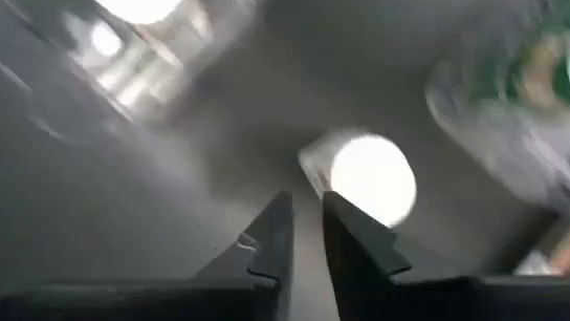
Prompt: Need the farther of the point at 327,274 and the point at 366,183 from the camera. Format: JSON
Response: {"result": "point at 327,274"}

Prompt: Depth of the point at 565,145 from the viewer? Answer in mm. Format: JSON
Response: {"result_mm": 307}

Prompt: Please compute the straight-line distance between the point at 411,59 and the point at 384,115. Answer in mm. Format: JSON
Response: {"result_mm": 55}

